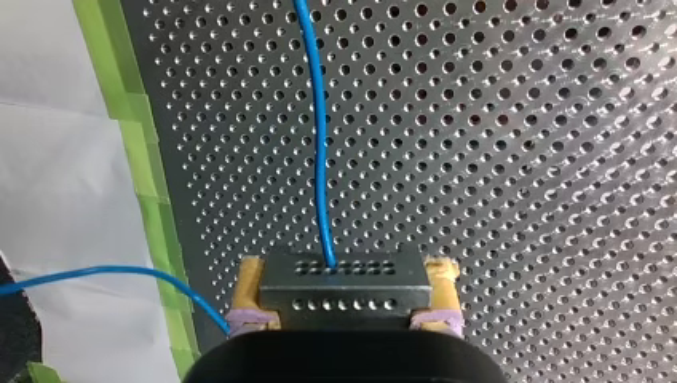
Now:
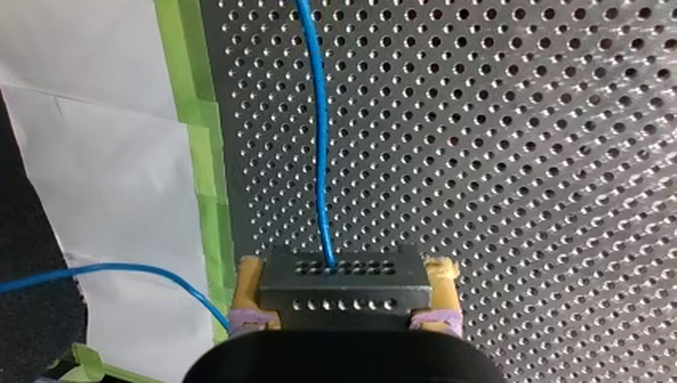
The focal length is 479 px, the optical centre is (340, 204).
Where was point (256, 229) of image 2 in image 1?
[202, 228]
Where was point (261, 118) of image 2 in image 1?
[194, 108]
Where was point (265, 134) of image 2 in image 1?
[201, 125]
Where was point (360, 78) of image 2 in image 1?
[293, 58]
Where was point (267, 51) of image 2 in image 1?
[193, 35]
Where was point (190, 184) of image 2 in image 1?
[129, 184]
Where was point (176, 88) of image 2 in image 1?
[102, 82]
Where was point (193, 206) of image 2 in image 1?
[135, 208]
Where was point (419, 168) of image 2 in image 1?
[364, 151]
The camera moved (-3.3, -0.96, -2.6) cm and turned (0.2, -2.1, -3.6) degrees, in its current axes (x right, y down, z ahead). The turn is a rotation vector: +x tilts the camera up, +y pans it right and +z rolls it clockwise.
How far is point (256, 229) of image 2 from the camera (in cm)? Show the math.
Match in image 1: (202, 228)
Lens distortion: small
With the camera's turn undone = (202, 228) rotated by (-0.2, 2.1, 3.6) degrees = (220, 221)
Disparity in x = 220 - 256 = -36 px
Pixels from centre = 220 - 340 = -120 px
Depth = (focal length * move right - pixels from centre * move ahead) / disparity = (479 * (-3.3) - (-120) * (-2.6)) / (-36) = (-1580.7 - 312) / (-36) = -1892.7 / (-36) = 52.6 cm
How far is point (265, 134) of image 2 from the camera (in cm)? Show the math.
Match in image 1: (201, 125)
Lens distortion: small
With the camera's turn undone = (201, 125) rotated by (-0.2, 2.1, 3.6) degrees = (225, 120)
Disparity in x = 225 - 265 = -40 px
Pixels from centre = 225 - 340 = -115 px
Depth = (focal length * move right - pixels from centre * move ahead) / disparity = (479 * (-3.3) - (-115) * (-2.6)) / (-40) = (-1580.7 - 299) / (-40) = -1879.7 / (-40) = 47.0 cm
